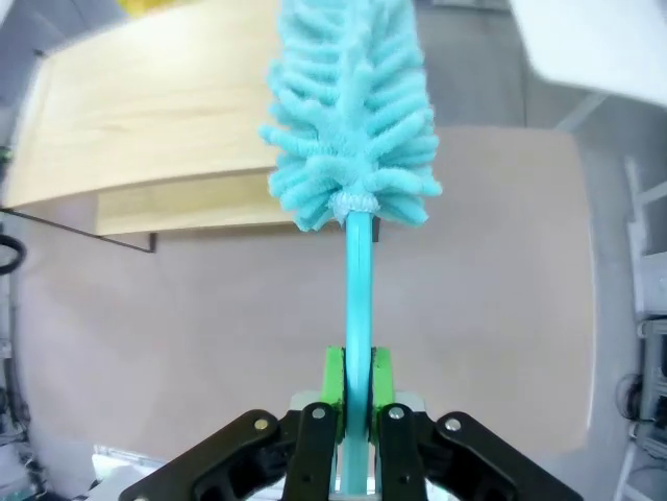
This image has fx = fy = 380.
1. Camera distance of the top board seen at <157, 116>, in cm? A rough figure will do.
28 cm
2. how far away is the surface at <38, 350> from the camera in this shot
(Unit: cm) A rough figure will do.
64 cm
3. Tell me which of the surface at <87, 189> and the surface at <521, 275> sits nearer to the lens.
The surface at <87, 189>
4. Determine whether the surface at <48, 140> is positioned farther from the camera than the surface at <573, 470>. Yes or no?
No
